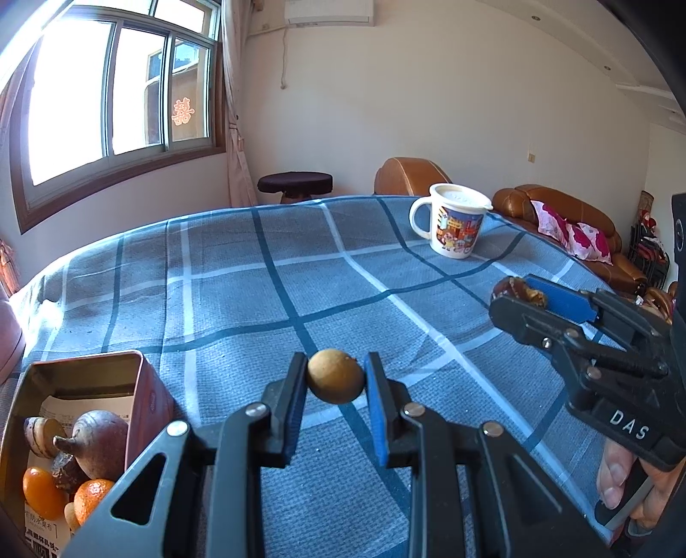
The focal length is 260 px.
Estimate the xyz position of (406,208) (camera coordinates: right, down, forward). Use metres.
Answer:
(0.123, -0.147, 0.427)

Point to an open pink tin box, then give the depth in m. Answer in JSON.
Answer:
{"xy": [142, 386], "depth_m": 0.118}

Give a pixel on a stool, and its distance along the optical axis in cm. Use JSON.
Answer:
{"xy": [296, 184], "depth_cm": 182.1}

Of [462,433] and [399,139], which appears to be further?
[399,139]

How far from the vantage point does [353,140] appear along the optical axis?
2.069 metres

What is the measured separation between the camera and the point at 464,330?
0.237m

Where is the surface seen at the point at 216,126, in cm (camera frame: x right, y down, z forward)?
(-99.9, -140.8, 171.4)

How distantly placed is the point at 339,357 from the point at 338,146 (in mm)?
2421

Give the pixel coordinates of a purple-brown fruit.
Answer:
[101, 442]

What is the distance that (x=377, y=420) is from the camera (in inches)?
3.12

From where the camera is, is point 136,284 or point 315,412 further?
point 136,284

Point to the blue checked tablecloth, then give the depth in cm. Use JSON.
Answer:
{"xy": [266, 292], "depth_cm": 28.1}

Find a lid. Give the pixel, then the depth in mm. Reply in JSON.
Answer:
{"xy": [457, 195], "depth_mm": 365}

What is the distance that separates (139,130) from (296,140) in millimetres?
1432

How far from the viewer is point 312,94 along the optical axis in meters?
1.844

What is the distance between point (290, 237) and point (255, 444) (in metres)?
0.313

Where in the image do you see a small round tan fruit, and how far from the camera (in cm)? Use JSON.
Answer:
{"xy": [335, 375], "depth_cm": 10.4}

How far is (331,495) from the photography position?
4.55 inches

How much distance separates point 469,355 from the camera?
20.3 centimetres

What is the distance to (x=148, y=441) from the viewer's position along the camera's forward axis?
0.333ft

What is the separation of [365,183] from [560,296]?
240.1 cm

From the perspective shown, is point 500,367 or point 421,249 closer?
point 500,367

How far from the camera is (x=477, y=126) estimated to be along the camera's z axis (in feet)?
5.945
